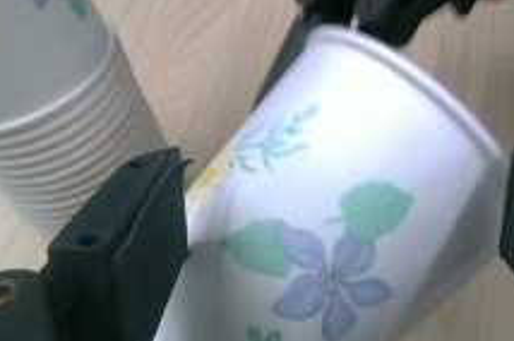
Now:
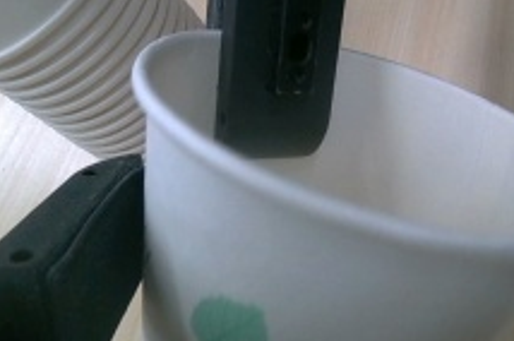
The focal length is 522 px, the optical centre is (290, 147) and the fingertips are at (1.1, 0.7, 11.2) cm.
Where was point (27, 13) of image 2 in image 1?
[30, 97]
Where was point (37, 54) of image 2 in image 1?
[30, 131]
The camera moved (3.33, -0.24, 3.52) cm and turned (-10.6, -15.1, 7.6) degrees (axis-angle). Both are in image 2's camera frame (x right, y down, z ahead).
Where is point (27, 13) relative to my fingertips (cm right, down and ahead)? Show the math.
Match in image 1: (30, 97)
Lens distortion: small
Without the rotation = (30, 97) rotated by (10.6, 15.1, -7.6) degrees = (170, 30)
Shift in x = 170 - 27 = 143 px
Pixels from centre = 170 - 290 = -120 px
Depth = (focal length × move right - pixels from centre × move ahead) / shift = (522 × 3.33 - (-120) × 3.52) / 143 = (1738.26 - (-422.4)) / 143 = 2160.66 / 143 = 15.1 cm
Right of the camera = (x - centre x) × depth / focal length = (27 - 290) × 15.1 / 522 = -7.6 cm
Down from the camera = (y - centre y) × depth / focal length = (13 - 147) × 15.1 / 522 = -3.9 cm
From the fingertips = (right, down, depth) - fingertips = (-7.6, -3.9, 15.1) - (1.1, 0.7, 11.2) = (-8.7, -4.6, 3.9) cm
Would the fingertips close on that exact spot? no
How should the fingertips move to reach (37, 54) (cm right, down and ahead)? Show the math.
Match in image 1: (30, 131)
Lens distortion: small
Without the rotation = (30, 131) rotated by (10.6, 15.1, -7.6) degrees = (176, 62)
Shift in x = 176 - 37 = 139 px
Pixels from centre = 176 - 290 = -114 px
Depth = (focal length × move right - pixels from centre × move ahead) / shift = (522 × 3.33 - (-114) × 3.52) / 139 = (1738.26 - (-401.28)) / 139 = 2139.54 / 139 = 15.4 cm
Right of the camera = (x - centre x) × depth / focal length = (37 - 290) × 15.4 / 522 = -7.5 cm
Down from the camera = (y - centre y) × depth / focal length = (54 - 147) × 15.4 / 522 = -2.7 cm
From the fingertips = (right, down, depth) - fingertips = (-7.5, -2.7, 15.4) - (1.1, 0.7, 11.2) = (-8.6, -3.4, 4.2) cm
Would the fingertips close on that exact spot? no
